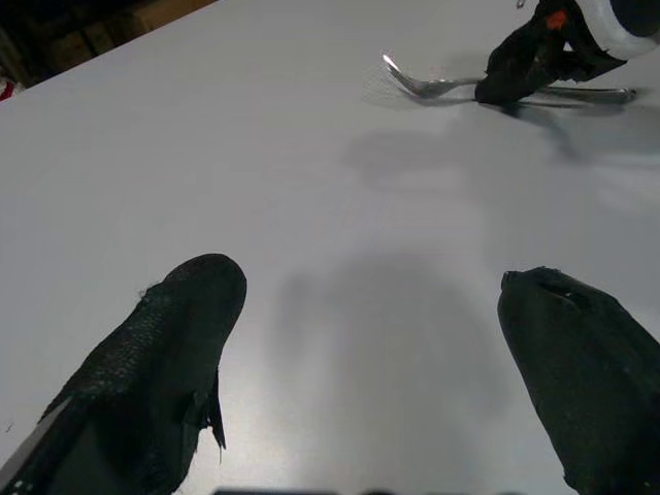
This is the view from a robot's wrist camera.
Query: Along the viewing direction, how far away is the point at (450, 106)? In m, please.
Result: 0.33
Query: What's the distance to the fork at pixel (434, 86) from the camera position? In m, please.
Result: 0.36
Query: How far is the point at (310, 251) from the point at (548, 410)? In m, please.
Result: 0.18
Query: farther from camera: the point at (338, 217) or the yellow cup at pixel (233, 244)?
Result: No yellow cup in view.
